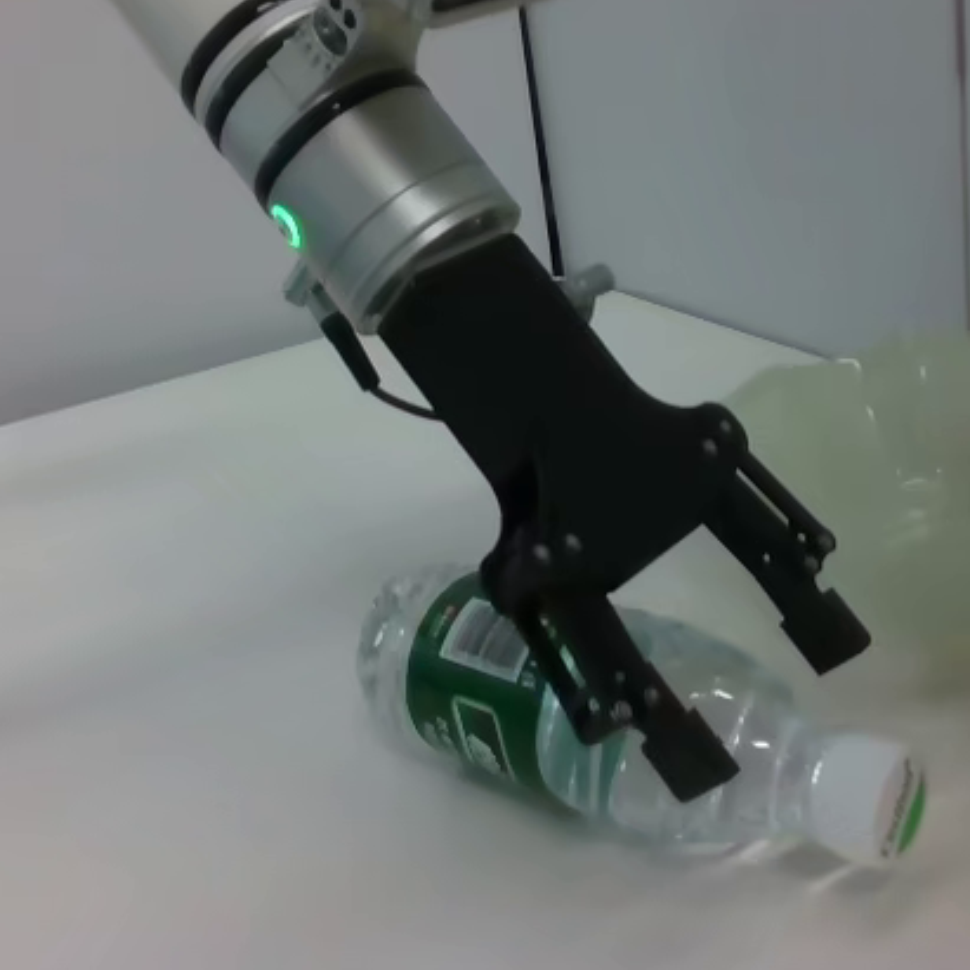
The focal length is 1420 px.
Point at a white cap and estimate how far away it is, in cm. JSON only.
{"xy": [864, 805], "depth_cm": 36.3}
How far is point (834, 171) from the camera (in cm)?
72.6
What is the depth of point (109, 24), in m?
0.871
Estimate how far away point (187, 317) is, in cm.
94.2
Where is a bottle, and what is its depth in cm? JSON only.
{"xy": [451, 685], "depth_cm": 43.6}
